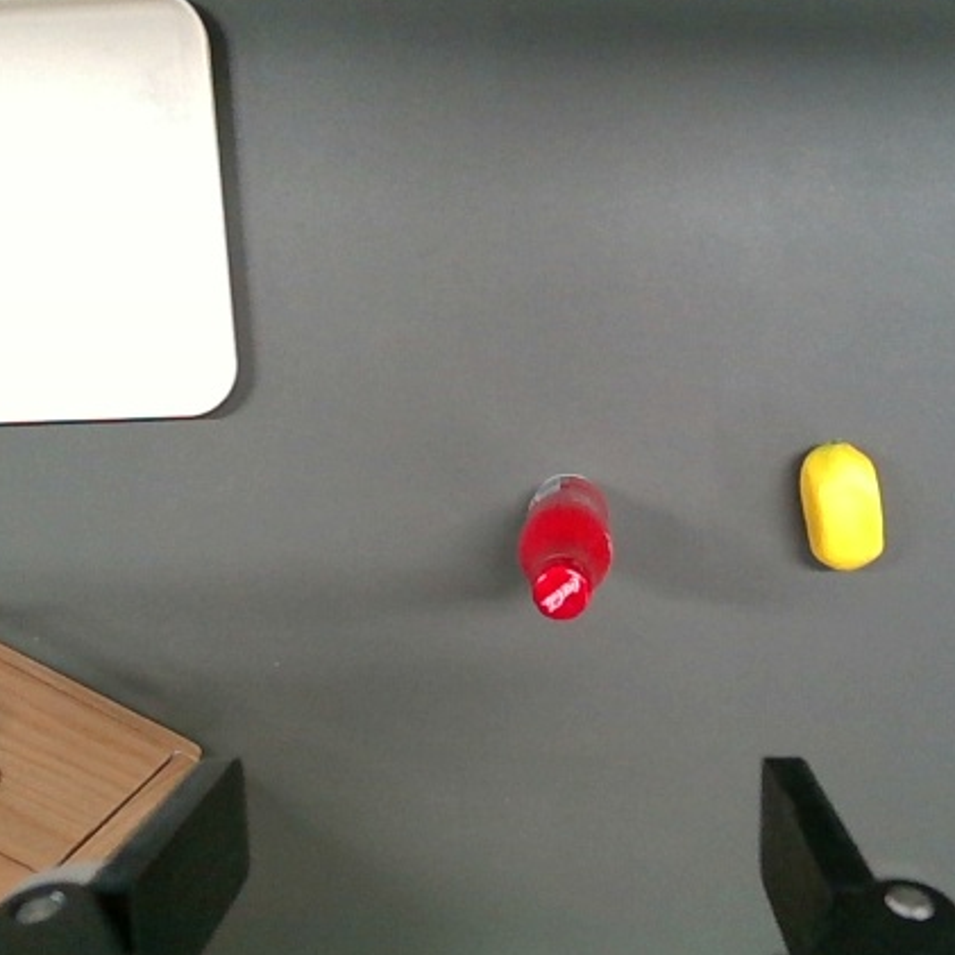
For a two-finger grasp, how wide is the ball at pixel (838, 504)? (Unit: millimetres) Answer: Probably around 49mm.
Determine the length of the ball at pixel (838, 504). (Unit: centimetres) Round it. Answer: 8cm.
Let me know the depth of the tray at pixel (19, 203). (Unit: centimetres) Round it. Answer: It's roughly 57cm from the lens.
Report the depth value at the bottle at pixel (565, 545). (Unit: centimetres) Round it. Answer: Roughly 44cm from the viewpoint.
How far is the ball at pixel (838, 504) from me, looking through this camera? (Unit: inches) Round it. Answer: That's 21in.
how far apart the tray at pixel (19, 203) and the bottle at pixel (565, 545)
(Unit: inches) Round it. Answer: Approximately 17in.
